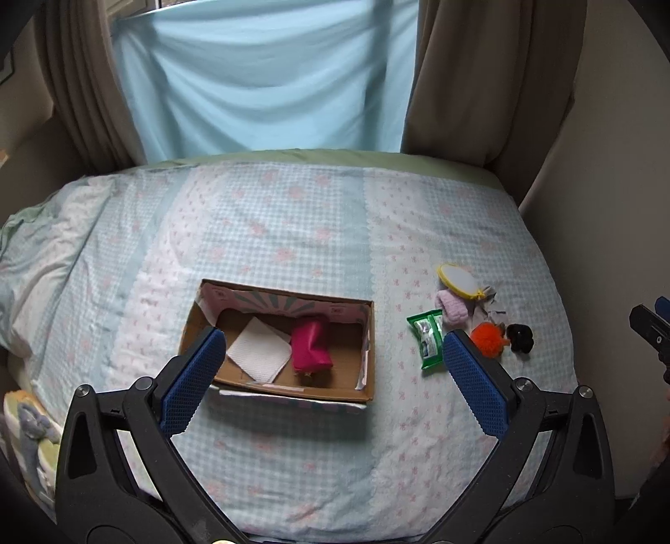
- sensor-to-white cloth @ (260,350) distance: 17.8 inches.
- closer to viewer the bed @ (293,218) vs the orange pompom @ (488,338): The orange pompom.
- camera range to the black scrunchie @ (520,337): 17.1 inches.
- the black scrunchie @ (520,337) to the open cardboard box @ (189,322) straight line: 26.0 inches.
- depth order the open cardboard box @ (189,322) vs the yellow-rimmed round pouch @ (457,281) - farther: The yellow-rimmed round pouch.
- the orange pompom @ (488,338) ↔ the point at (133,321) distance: 30.9 inches.
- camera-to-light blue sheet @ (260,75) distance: 30.9 inches.
